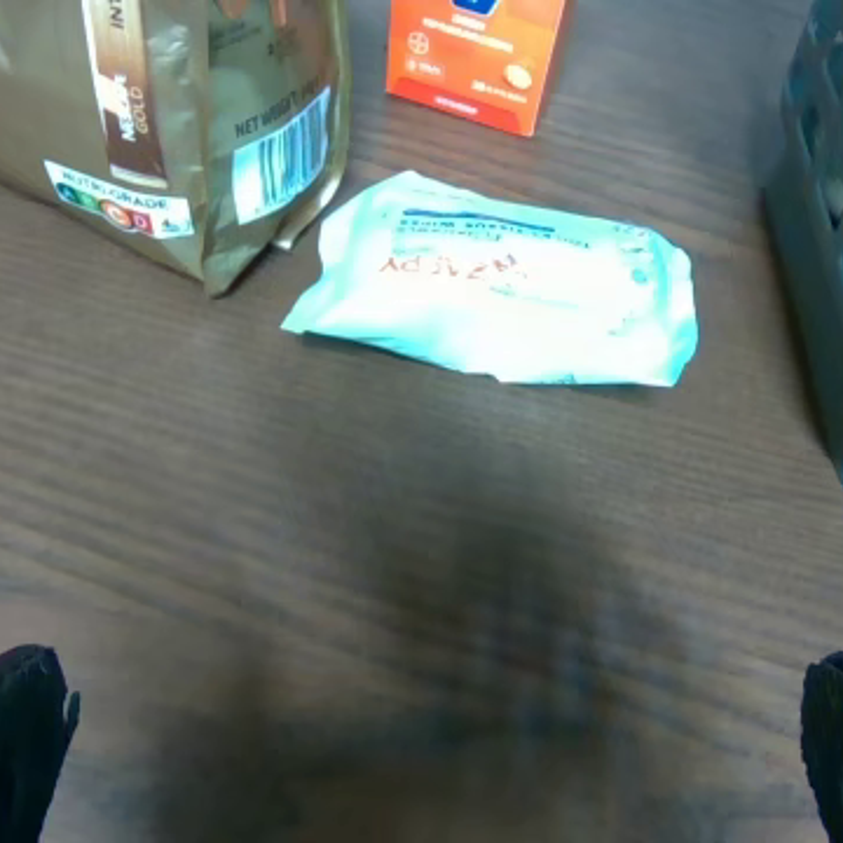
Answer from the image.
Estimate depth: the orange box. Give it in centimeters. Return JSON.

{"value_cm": 30.2}

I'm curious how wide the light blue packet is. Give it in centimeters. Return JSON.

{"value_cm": 5.7}

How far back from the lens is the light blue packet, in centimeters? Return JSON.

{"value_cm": 23.5}

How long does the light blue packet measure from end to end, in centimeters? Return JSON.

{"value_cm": 12.6}

